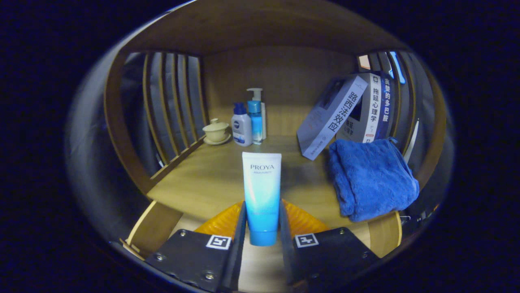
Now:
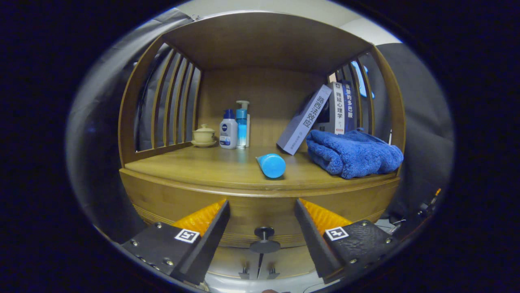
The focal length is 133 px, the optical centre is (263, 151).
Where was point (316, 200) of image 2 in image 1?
hidden
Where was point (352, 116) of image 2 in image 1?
[387, 120]
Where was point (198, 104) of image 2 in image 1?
[203, 94]
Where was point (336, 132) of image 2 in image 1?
[365, 137]
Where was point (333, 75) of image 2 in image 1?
[365, 58]
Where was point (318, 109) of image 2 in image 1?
[348, 109]
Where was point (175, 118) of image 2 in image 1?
[180, 123]
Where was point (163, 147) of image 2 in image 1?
[176, 158]
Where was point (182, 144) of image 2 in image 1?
[195, 144]
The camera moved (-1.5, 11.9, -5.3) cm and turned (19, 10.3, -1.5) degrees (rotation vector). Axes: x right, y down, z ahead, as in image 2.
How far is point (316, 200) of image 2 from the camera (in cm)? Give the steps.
Match in image 1: hidden, so can't triangulate
Depth: about 14.6 cm
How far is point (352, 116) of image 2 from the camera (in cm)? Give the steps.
Match in image 1: (387, 120)
Lens distortion: too large to triangulate
Depth: about 31.4 cm
